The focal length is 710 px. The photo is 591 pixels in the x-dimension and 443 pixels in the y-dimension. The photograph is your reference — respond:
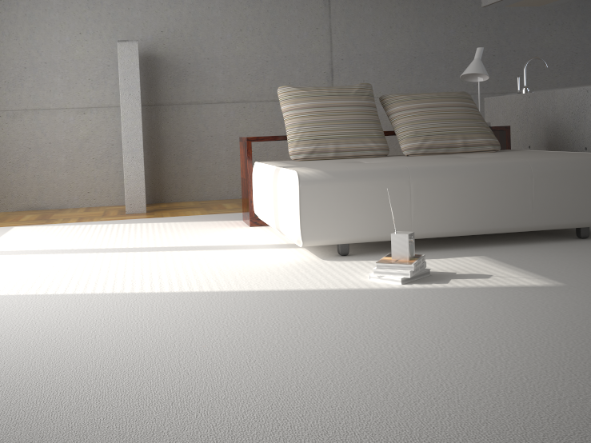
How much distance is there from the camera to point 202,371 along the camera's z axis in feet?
7.57

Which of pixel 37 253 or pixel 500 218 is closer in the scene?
pixel 500 218

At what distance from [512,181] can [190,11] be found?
462 centimetres

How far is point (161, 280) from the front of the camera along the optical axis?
372 cm

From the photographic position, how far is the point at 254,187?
545 cm

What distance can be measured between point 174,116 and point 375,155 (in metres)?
3.08

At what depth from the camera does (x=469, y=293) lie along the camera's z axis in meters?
3.24

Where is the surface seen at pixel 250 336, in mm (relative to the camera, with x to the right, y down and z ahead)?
(-169, 426, 2680)

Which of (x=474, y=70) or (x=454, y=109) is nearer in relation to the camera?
(x=454, y=109)

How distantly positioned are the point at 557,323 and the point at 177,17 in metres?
5.99

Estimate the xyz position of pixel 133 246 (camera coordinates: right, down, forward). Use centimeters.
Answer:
(-112, 17, 485)

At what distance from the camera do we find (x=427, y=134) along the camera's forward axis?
17.9 ft

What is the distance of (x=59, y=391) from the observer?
2159 millimetres

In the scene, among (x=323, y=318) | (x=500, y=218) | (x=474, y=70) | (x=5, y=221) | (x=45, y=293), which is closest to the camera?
(x=323, y=318)

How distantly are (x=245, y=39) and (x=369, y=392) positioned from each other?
629cm

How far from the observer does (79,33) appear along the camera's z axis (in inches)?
292

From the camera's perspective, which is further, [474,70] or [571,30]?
[571,30]

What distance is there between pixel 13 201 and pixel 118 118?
4.72 feet

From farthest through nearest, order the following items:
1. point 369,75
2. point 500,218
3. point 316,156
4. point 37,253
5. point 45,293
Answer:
point 369,75, point 316,156, point 37,253, point 500,218, point 45,293

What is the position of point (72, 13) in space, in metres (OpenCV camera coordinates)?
(-2.41, -2.25, 7.37)

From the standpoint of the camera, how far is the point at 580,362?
2.31 metres

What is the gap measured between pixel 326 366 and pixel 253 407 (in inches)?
15.4

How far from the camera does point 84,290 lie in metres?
3.53
